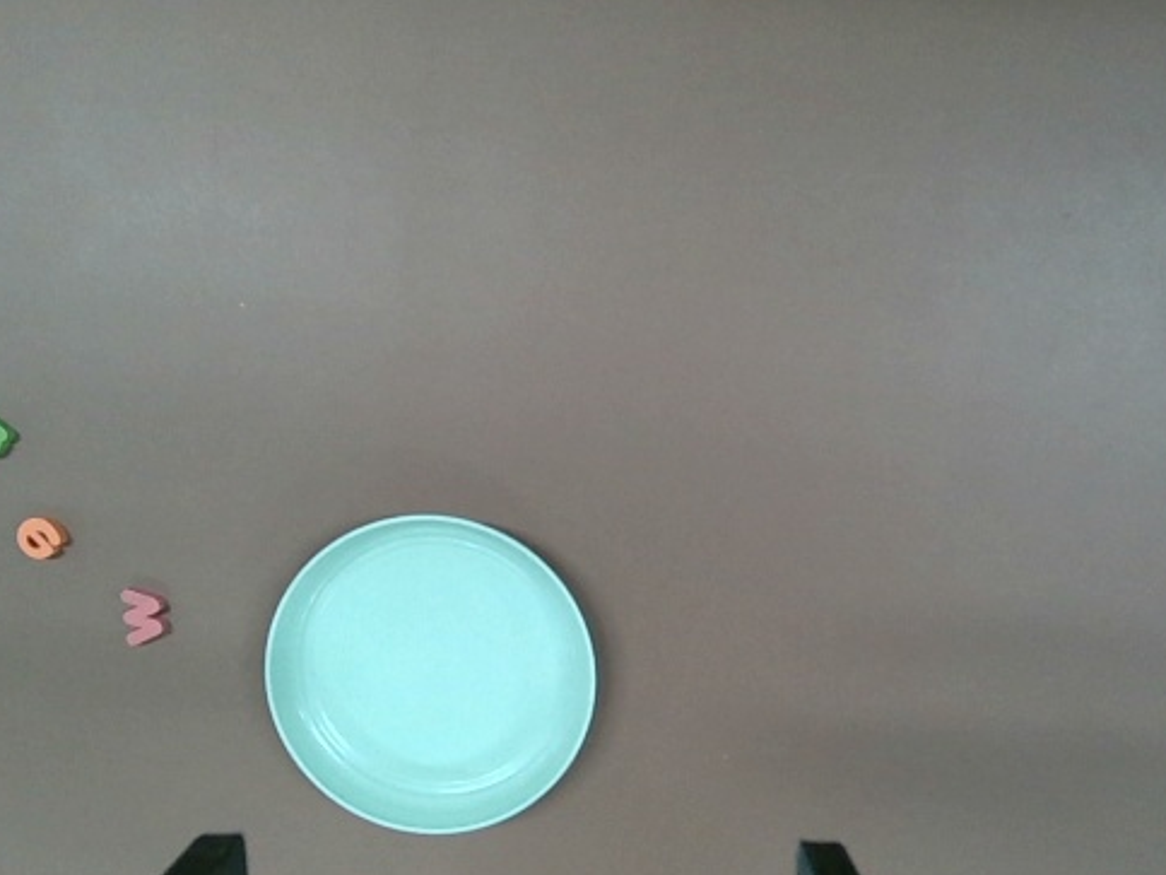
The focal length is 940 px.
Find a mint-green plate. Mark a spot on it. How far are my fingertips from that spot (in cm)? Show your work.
Where the fingertips would meet: pixel (530, 861), depth ≈ 16.4 cm
Mint-green plate: pixel (427, 652), depth ≈ 57.7 cm
Ahead = object depth − fingertip depth = 57.7 − 16.4 = 41.3 cm
Right of the fingertips ≈ -9.0 cm
Down from the fingertips ≈ 2.1 cm
Total distance = √(ahead² + right² + down²) = √(41.3² + (-9.0)² + 2.1²) = 42.3 cm
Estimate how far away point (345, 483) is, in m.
0.57
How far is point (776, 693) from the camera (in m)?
0.58
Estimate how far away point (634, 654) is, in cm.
57.6
